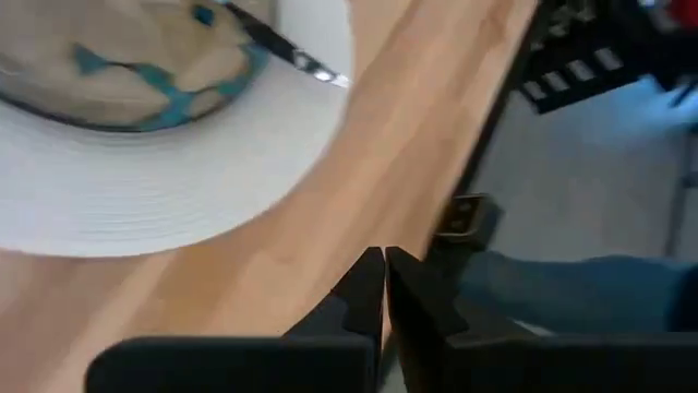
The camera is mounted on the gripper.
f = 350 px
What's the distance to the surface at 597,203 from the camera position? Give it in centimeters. Looks like 201.3 centimeters.
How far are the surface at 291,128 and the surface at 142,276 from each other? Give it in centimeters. Looks like 15.7 centimeters.
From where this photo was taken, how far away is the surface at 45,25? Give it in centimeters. Roughly 22.1 centimeters from the viewpoint.
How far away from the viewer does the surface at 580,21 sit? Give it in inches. Maybe 21.2 inches.
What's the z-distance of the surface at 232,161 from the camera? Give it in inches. About 10.7 inches from the camera.
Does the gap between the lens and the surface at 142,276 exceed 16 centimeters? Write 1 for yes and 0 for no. 1
